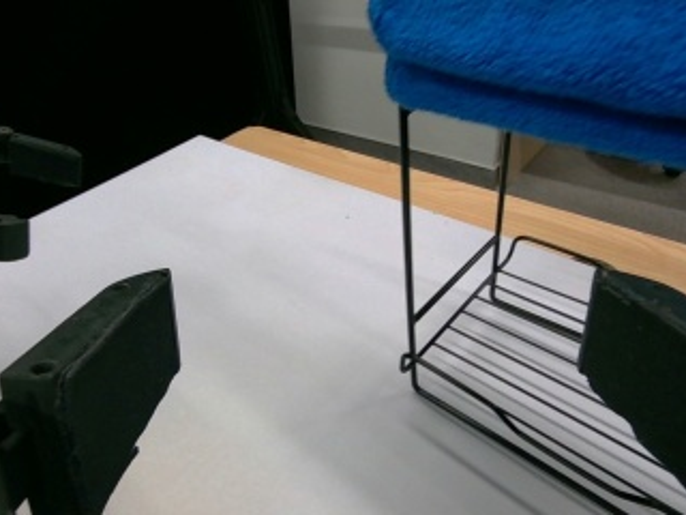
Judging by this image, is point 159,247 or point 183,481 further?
point 159,247

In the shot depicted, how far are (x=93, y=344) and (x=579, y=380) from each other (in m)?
0.312

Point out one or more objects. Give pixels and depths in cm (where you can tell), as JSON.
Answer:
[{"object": "towel", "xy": [590, 65]}, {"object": "rack", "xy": [504, 355], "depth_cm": 32.6}]

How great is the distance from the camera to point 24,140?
0.280 metres

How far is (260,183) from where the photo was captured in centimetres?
56.0

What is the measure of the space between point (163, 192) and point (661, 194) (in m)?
1.534

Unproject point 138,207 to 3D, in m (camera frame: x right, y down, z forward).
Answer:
(-0.244, -0.060, 0.550)

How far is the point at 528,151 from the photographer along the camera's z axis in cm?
172.1

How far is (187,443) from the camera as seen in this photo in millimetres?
299

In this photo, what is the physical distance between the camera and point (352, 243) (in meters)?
0.447

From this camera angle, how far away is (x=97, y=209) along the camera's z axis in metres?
0.558

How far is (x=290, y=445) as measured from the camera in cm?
29.1

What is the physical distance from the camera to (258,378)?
33.4 centimetres

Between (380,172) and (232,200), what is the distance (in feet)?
0.606

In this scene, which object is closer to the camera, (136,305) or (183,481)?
(136,305)

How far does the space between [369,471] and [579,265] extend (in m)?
0.247

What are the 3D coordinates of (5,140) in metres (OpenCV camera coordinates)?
(-0.205, -0.071, 0.277)
